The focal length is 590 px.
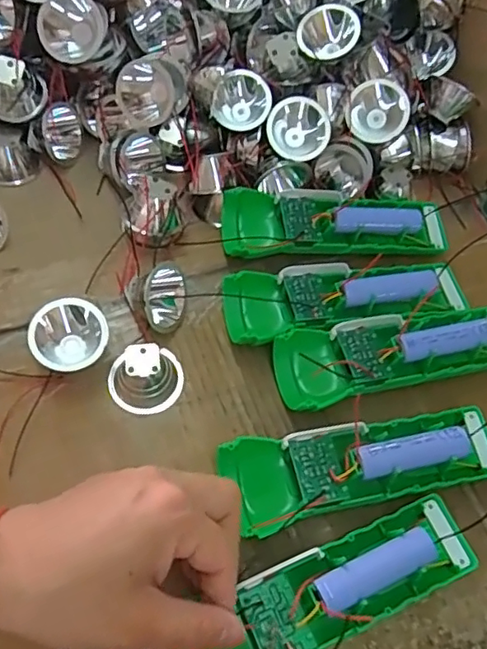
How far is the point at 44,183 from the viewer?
0.411m

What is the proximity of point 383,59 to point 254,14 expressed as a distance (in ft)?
0.309

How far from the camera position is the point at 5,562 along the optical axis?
22.7 cm

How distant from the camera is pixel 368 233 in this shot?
0.395m

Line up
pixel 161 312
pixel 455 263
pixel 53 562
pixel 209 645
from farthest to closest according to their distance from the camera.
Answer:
pixel 455 263 → pixel 161 312 → pixel 209 645 → pixel 53 562

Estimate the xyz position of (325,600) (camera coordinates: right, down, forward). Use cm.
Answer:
(3.9, 13.1, 28.1)

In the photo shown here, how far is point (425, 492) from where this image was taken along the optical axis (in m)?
0.320

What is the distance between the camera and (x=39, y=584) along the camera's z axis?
0.224 m

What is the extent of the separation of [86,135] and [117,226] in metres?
0.087

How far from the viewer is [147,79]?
1.304ft

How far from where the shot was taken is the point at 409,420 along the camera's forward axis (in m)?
0.338

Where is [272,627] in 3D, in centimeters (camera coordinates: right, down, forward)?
(1.3, 14.0, 27.6)

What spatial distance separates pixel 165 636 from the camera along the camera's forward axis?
24.2 cm

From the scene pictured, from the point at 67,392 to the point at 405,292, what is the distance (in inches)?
8.55

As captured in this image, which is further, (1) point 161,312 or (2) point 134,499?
(1) point 161,312

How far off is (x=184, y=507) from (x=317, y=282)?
0.178m

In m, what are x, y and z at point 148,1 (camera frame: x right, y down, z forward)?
(-0.063, -0.214, 0.383)

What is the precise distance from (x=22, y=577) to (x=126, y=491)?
5.0cm

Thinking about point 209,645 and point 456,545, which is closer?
point 209,645

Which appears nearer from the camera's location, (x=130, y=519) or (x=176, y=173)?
(x=130, y=519)

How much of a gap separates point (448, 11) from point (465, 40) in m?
0.024

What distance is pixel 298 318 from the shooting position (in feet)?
1.177

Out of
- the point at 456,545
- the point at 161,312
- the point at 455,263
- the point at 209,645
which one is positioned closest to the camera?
the point at 209,645
